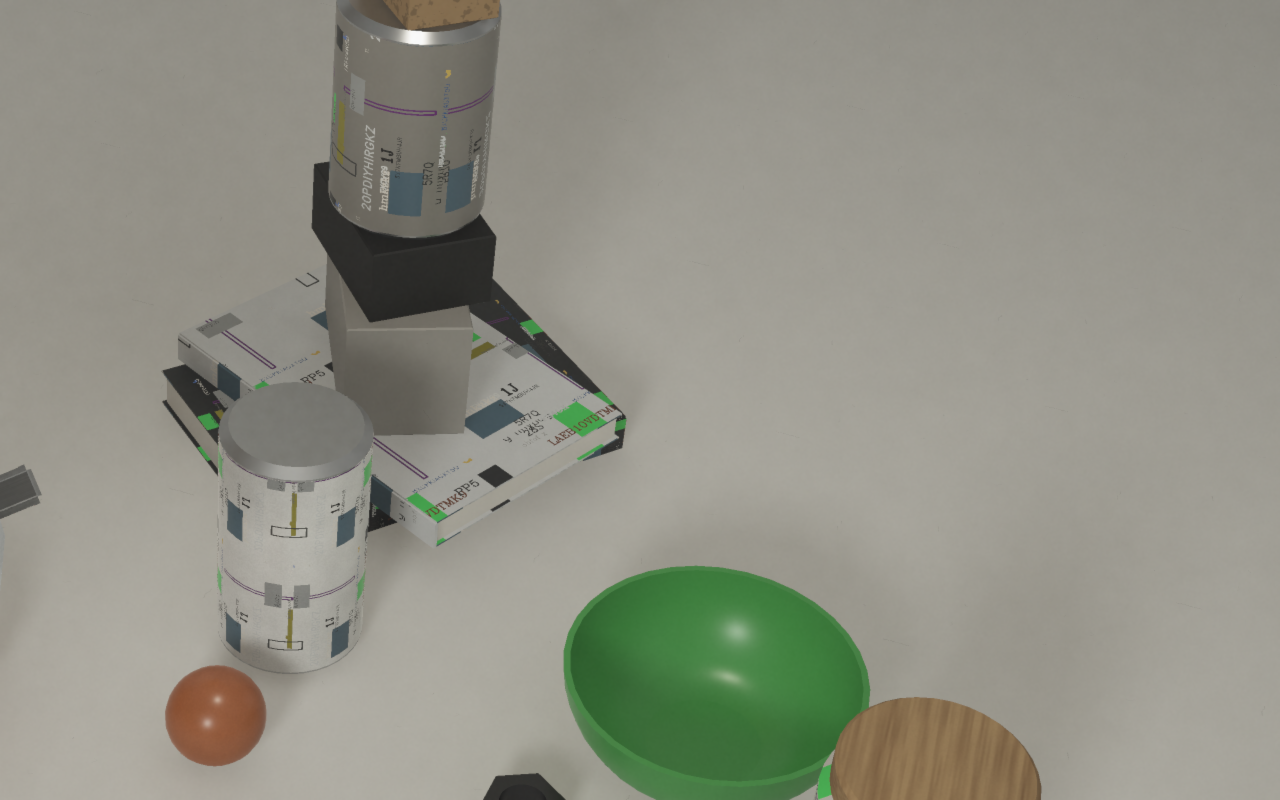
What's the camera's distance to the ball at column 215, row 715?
around 963 millimetres
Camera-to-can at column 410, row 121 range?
around 1027 millimetres
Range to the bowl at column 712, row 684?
around 1058 millimetres
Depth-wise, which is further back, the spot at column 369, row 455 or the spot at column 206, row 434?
the spot at column 206, row 434
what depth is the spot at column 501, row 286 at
around 1295 millimetres
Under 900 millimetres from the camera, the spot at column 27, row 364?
nope
